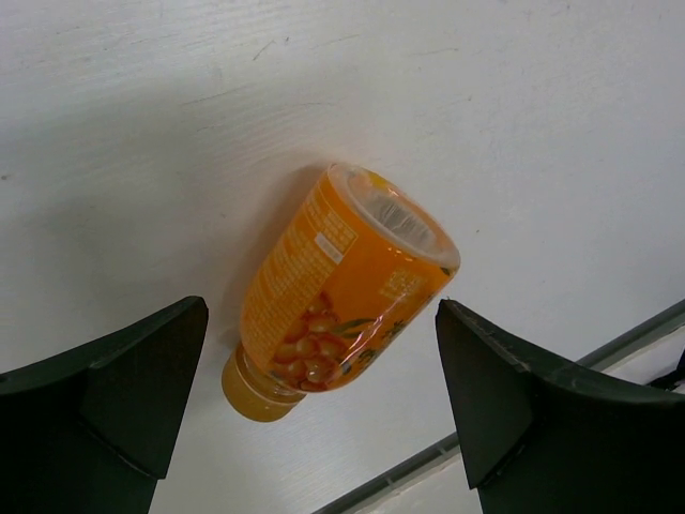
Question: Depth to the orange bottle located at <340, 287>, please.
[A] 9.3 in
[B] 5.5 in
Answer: [B]

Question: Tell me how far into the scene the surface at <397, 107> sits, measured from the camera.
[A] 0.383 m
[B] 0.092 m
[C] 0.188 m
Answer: [C]

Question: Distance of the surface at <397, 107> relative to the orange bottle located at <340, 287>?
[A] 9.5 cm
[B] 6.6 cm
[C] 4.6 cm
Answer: [A]

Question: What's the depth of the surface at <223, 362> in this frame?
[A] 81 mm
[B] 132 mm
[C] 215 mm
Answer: [C]

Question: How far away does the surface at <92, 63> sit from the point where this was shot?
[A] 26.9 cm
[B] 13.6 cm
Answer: [B]

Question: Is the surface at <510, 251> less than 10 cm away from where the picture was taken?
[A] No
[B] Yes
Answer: [A]

